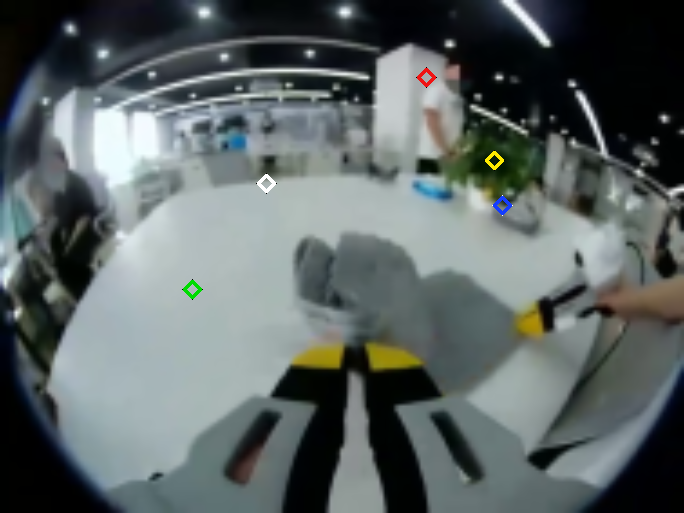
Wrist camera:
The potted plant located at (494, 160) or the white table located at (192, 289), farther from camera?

The potted plant is further.

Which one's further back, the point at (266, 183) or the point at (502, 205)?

Farther: the point at (266, 183)

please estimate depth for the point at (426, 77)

About 2717 millimetres from the camera.

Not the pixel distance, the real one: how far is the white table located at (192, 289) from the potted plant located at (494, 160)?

898 millimetres or so.

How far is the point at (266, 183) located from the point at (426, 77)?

Close to 3379 millimetres.

